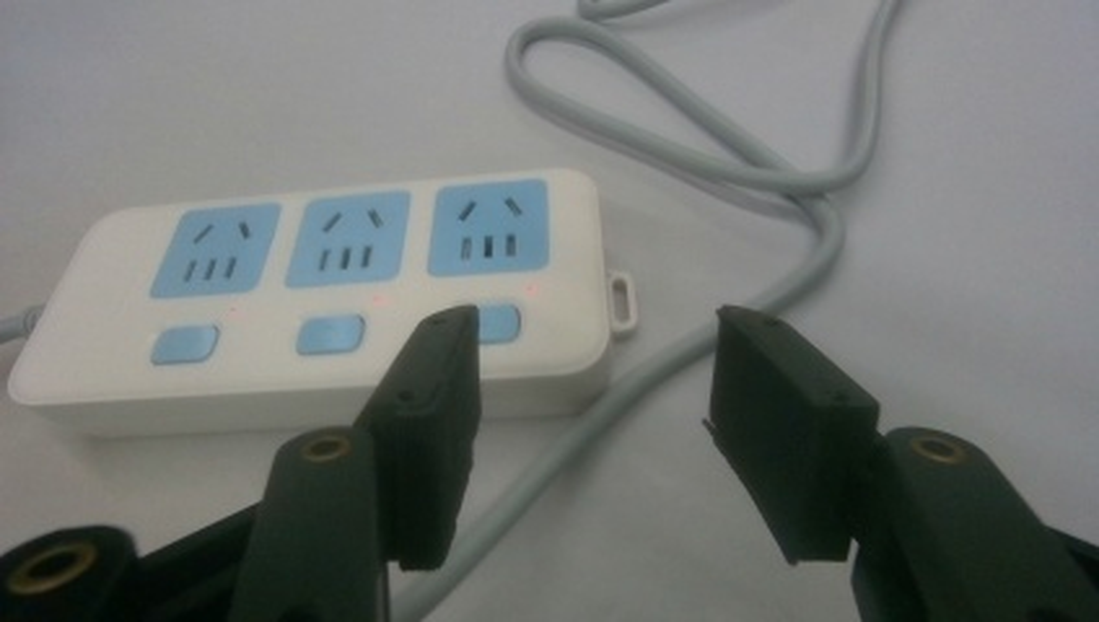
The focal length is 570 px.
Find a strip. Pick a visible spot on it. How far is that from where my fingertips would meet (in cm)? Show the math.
Where the fingertips would meet: pixel (593, 343), depth ≈ 11.2 cm
Strip: pixel (312, 304), depth ≈ 15.7 cm
Ahead = object depth − fingertip depth = 15.7 − 11.2 = 4.5 cm
Right of the fingertips ≈ -7.5 cm
Down from the fingertips ≈ -0.8 cm
Straight-line distance = √(ahead² + right² + down²) = √(4.5² + (-7.5)² + (-0.8)²) = 8.8 cm
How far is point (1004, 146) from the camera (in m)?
0.198
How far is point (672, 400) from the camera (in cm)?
16.2
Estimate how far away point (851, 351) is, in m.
0.165
